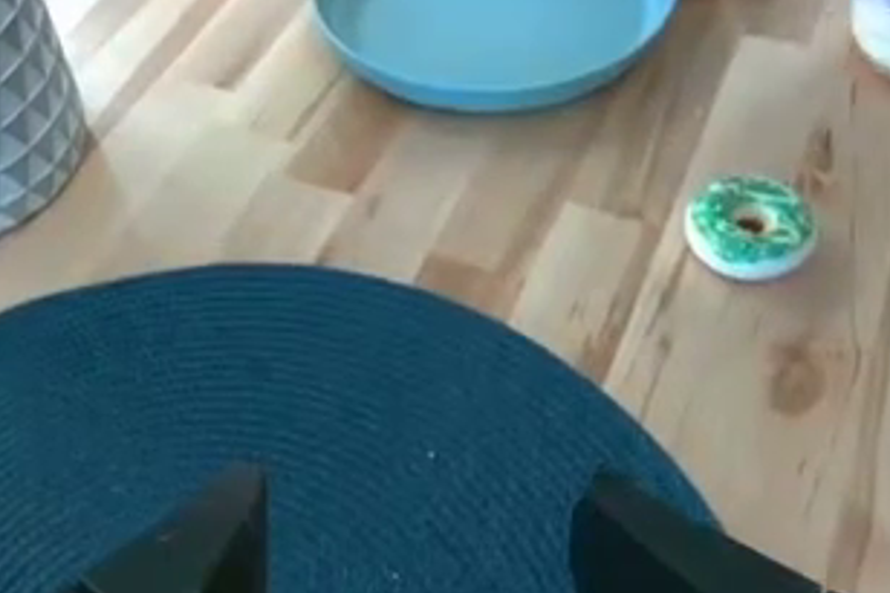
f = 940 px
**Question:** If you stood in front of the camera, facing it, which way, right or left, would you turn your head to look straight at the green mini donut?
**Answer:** Left.

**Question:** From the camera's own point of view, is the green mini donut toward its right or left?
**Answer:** Right.

